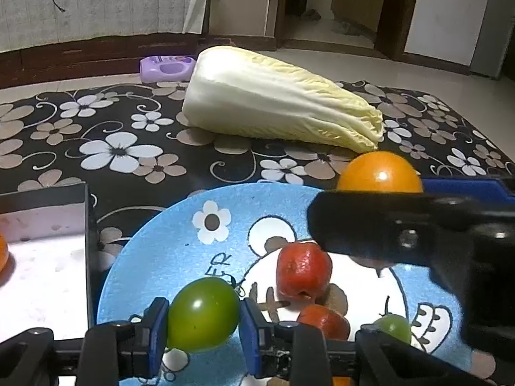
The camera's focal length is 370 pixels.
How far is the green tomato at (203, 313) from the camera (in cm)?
15.5
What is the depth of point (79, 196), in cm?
23.3
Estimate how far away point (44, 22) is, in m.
1.359
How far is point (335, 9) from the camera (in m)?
2.932
